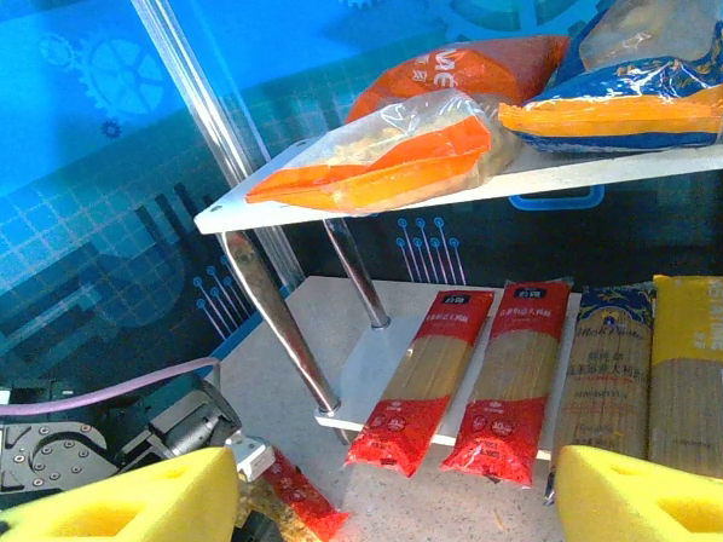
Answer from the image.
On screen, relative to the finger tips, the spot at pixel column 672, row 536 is lower.
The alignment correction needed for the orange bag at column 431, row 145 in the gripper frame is 2 centimetres right and 3 centimetres up.
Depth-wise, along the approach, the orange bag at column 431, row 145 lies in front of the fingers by 20 centimetres.
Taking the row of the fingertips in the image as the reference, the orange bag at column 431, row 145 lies above it.
